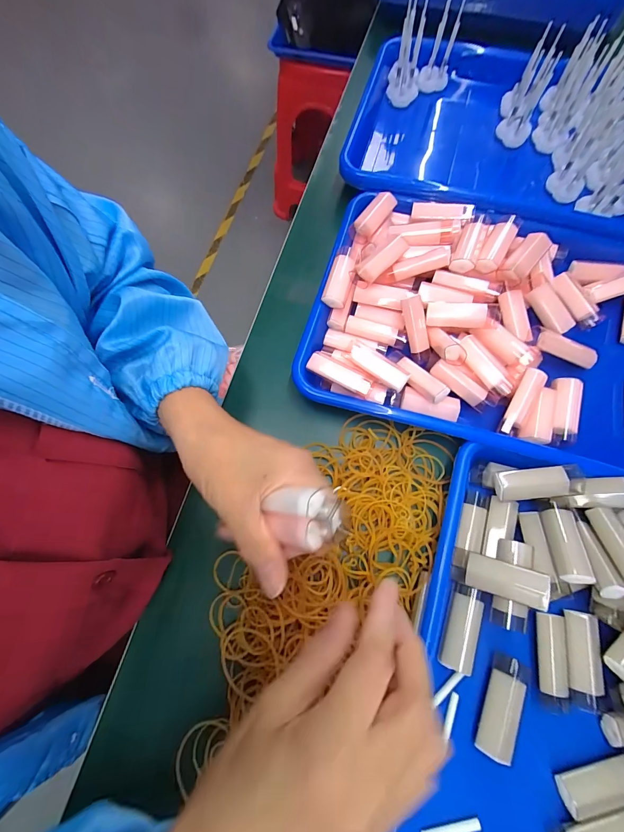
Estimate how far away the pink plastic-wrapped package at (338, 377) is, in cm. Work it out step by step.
Endpoints: (309, 358), (369, 389)
True span ≈ 6.0 cm
Apparent span = √((369 − 309)² + (389 − 358)²) = 68 px
Focal length ≈ 340 px
Depth = focal length × true span ÷ apparent span = 340 × 6.0 ÷ 68 = 30.0 cm
